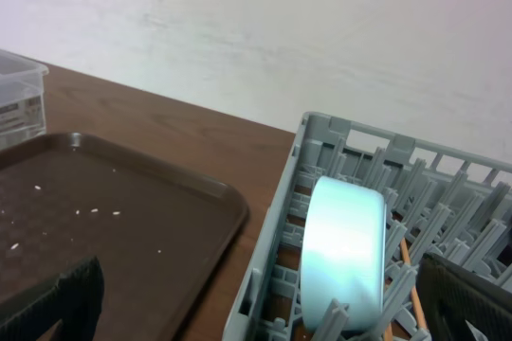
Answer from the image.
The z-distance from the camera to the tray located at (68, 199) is 33.8 cm.
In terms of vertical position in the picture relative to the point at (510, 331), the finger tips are further up.
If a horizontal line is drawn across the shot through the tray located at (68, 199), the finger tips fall below it.
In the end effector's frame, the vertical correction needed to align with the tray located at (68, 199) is 10.0 cm down.
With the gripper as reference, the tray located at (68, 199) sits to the left.
